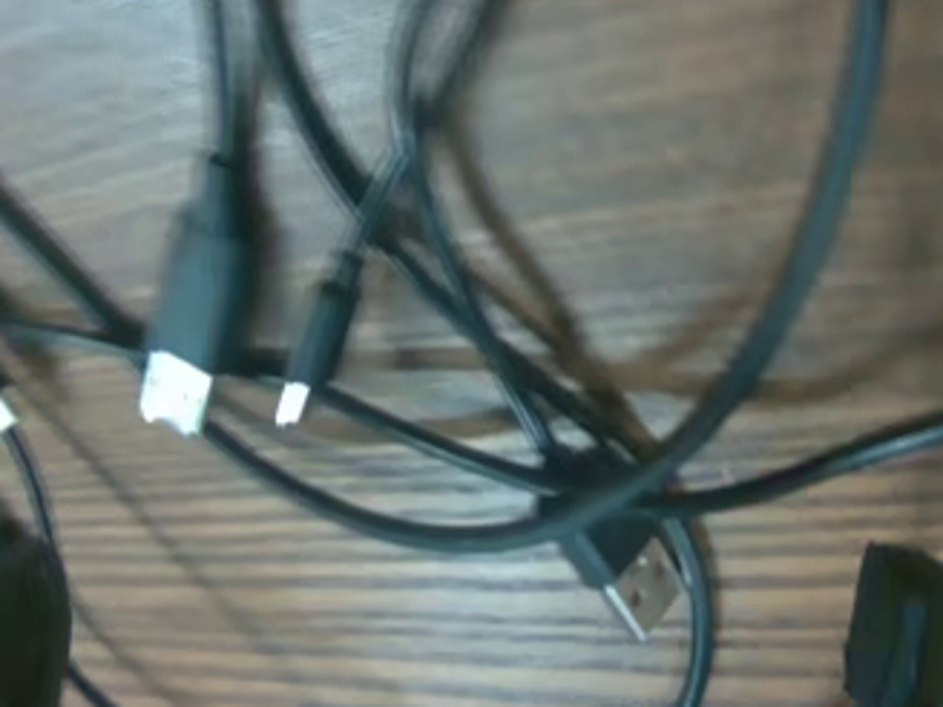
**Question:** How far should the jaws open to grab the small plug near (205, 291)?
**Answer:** 15 mm

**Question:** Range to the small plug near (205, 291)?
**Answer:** 152 mm

